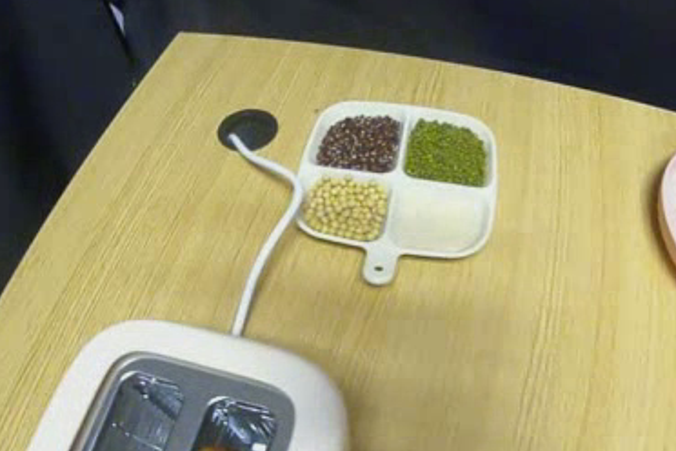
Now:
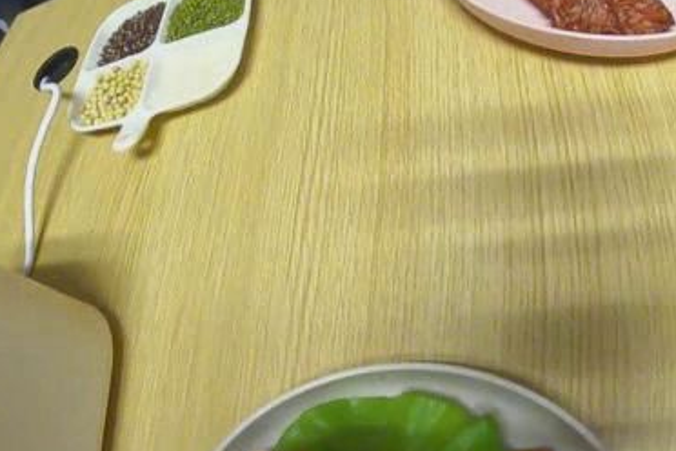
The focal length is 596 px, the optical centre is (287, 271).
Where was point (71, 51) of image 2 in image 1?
[266, 119]
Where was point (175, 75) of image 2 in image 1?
[417, 216]
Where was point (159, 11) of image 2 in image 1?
[390, 130]
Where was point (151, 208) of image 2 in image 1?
[385, 343]
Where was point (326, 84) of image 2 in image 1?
[553, 279]
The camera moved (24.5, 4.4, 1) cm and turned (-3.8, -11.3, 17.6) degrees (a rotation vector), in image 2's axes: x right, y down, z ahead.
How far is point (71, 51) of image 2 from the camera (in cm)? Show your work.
Match in image 1: (266, 119)
Lens distortion: too large to triangulate
Estimated depth ≈ 52.4 cm
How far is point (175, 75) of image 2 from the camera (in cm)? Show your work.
Match in image 1: (417, 216)
Lens distortion: too large to triangulate
Estimated depth ≈ 40.6 cm
